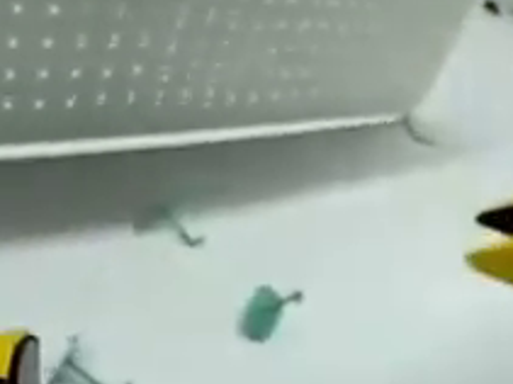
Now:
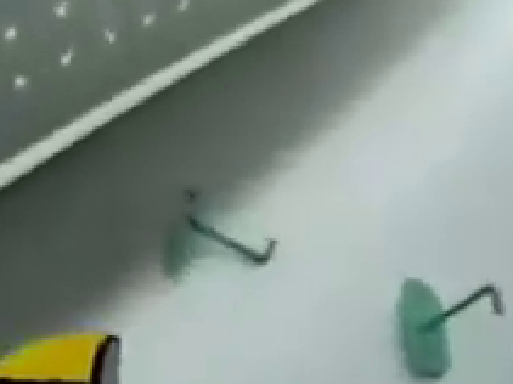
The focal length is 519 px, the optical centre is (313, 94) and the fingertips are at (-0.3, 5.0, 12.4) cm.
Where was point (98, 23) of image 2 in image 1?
[132, 89]
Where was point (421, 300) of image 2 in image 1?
[268, 296]
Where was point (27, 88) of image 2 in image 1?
[73, 108]
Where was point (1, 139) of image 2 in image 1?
[50, 129]
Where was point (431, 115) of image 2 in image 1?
[343, 220]
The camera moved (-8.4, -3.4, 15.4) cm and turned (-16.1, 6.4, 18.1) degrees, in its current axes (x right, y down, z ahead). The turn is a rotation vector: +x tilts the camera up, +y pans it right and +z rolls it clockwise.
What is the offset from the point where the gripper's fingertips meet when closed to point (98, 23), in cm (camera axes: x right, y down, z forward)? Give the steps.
Same point in image 1: (132, 89)
Lens distortion: too large to triangulate
Estimated depth ~ 22.6 cm
Right of the camera ~ -10.1 cm
Down from the camera ~ -3.3 cm
Offset = (right, down, depth) - fingertips = (-10.1, -3.3, 22.6) - (-0.3, 5.0, 12.4) = (-9.8, -8.3, 10.2) cm
Between the fingers? no
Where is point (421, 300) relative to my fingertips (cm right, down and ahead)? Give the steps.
Same point in image 1: (268, 296)
Lens distortion: significant, but it mostly cancels in the depth
Corrected for the turn = (268, 296) rotated by (16.1, -6.4, -18.1) degrees = (254, 157)
Shift in x = 254 - 421 = -167 px
Pixels from centre = 254 - 313 = -59 px
Depth = (focal length * move right - pixels from centre * move ahead) / shift = (519 * (-8.4) - (-59) * 15.4) / (-167) = (-4359.6 - (-908.6)) / (-167) = -3451 / (-167) = 20.7 cm
Right of the camera ~ 4.6 cm
Down from the camera ~ 8.8 cm
Offset = (right, down, depth) - fingertips = (4.6, 8.8, 20.7) - (-0.3, 5.0, 12.4) = (4.9, 3.8, 8.3) cm
Between the fingers? no
